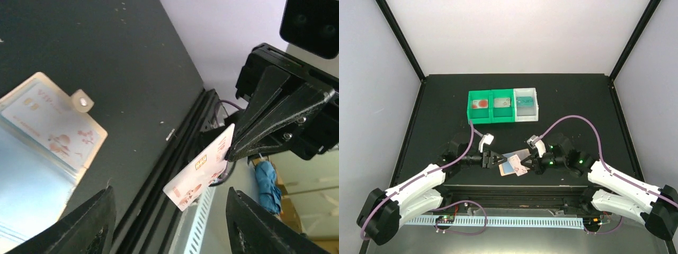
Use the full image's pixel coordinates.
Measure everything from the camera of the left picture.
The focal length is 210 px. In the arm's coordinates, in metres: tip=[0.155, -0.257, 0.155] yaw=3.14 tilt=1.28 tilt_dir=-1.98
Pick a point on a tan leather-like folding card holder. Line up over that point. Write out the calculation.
Tan leather-like folding card holder: pixel (47, 132)
Spot straight below the gripper: (32, 231)
Offset right in the picture: about -0.020 m, after correcting for the viewing angle (in raw pixels, the point is right of the landing spot)
Offset up in the picture: about 0.086 m
Picture right, in the arm's axes = (cos(yaw), sin(yaw)) = (cos(3.14), sin(3.14)) = (-1.000, 0.002)
Picture up, in the arm's axes = (-sin(yaw), cos(yaw)) = (-0.002, -1.000)
Move = offset right * picture right + offset up * picture up = -0.020 * (-1.000, 0.002) + 0.086 * (-0.002, -1.000) = (0.020, -0.086) m
Goal = tip + move = (0.155, -0.257) + (0.020, -0.086) = (0.175, -0.343) m
Distance to move = sqrt(0.020^2 + (-0.086)^2) = 0.088 m
Lined up before the move (within 0.02 m)? 0.088 >= 0.02, so no
